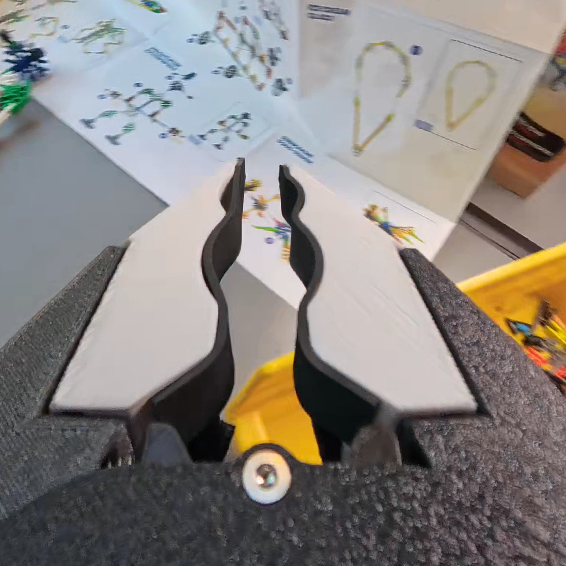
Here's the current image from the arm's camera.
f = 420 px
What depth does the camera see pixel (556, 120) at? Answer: 335 millimetres.
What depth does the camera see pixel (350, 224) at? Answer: 104 millimetres.
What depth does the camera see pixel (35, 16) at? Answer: 397 millimetres.
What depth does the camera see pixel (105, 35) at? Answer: 404 millimetres.
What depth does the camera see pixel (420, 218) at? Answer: 361 millimetres.
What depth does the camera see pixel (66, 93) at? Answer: 366 millimetres.
